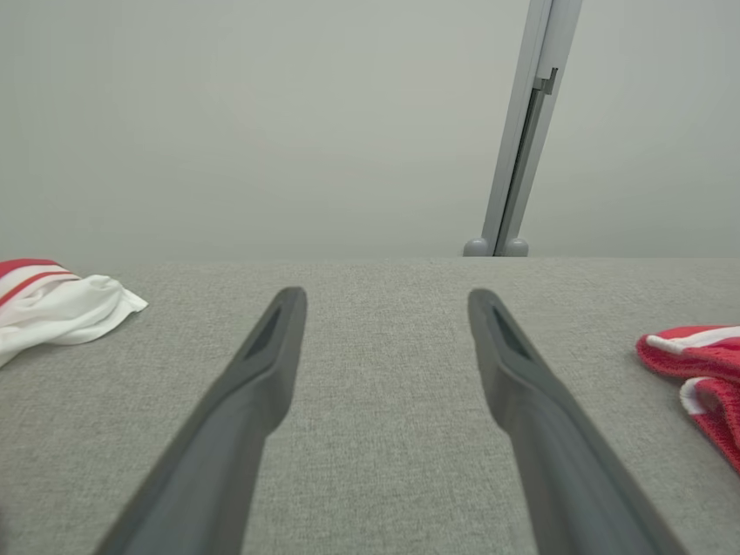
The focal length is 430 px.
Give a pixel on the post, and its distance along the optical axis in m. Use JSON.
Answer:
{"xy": [532, 119], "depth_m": 0.601}

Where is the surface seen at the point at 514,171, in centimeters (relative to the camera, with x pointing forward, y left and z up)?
(64.8, -22.4, 16.5)

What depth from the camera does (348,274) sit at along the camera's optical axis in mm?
353

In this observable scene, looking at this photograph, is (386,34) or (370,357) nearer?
(370,357)

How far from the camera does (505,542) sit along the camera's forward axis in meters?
0.17

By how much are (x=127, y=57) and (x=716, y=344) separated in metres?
0.64

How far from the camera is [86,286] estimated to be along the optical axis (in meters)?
0.27

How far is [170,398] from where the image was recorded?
0.751 ft

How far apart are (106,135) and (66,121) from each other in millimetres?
48

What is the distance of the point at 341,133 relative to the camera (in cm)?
58.2

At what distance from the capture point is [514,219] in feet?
2.22

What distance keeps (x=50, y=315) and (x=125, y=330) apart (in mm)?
40

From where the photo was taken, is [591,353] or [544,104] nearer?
[591,353]

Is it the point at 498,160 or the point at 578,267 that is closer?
the point at 578,267

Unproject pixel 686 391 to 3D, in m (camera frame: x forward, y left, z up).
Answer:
(0.219, -0.173, -0.063)

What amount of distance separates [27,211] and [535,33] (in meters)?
0.73

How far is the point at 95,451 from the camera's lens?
0.20m

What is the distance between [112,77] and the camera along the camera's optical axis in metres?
0.53
